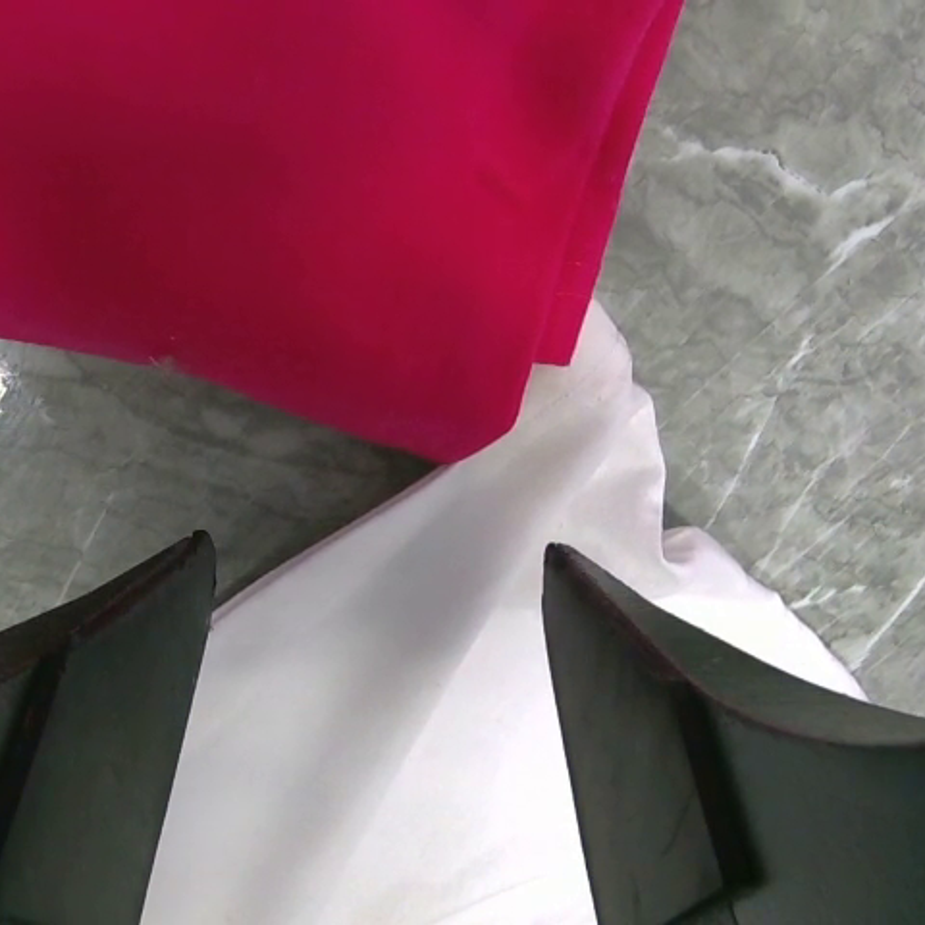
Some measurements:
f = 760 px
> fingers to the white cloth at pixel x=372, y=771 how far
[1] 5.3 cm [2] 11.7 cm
[2] 11.7 cm
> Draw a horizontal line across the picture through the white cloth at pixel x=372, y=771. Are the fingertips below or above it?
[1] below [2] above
[2] above
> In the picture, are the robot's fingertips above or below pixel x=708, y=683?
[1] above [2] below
[1] above
